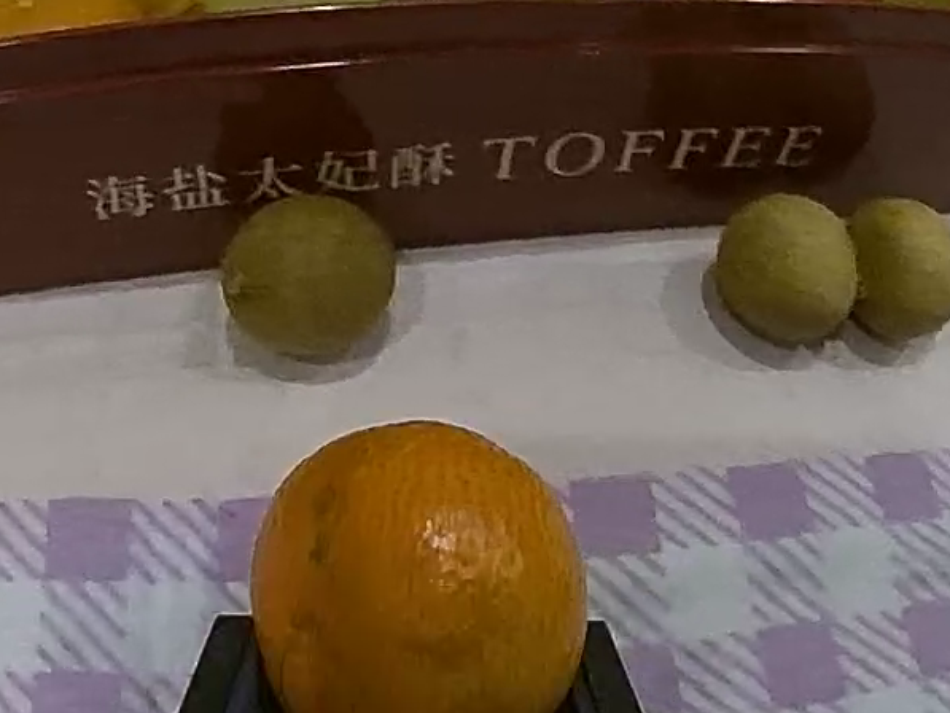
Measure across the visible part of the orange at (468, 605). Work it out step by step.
Physical span ≈ 3.7 cm
Edge pixels: (258, 645), (586, 584)
Span in pixels = √((586 − 258)² + (645 − 584)²) = 334 px
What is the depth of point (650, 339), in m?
0.16
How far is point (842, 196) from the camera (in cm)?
16.8
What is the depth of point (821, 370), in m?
0.16
